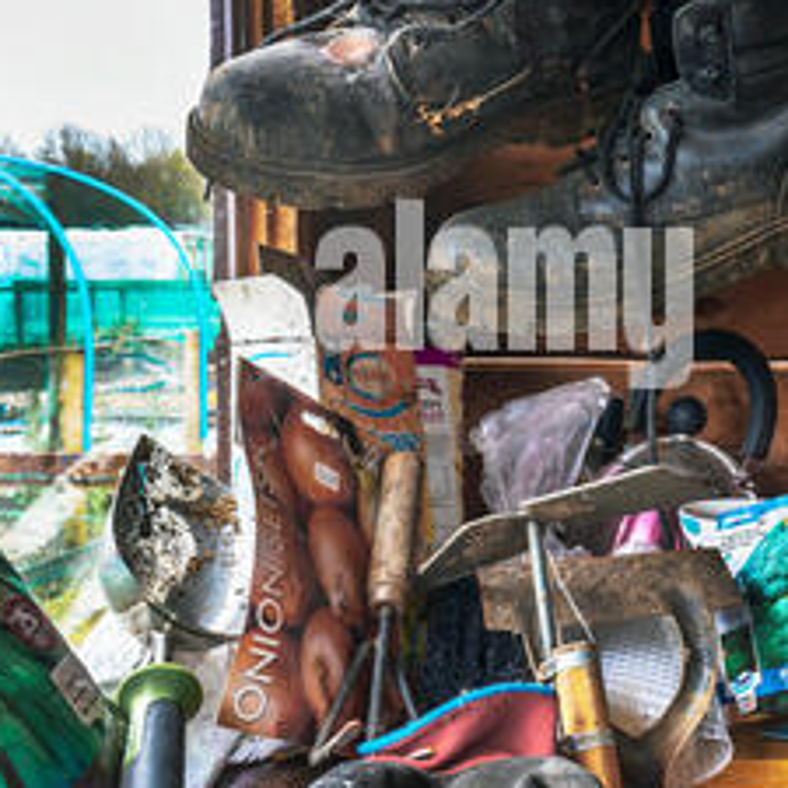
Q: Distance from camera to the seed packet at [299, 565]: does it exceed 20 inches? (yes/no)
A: yes
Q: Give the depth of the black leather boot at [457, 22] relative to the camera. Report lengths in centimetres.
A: 138.2 centimetres
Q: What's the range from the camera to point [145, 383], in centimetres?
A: 145.5 centimetres
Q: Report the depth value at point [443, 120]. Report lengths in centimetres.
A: 137.6 centimetres
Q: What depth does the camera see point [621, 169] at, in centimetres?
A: 150.1 centimetres
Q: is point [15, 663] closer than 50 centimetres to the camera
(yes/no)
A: no
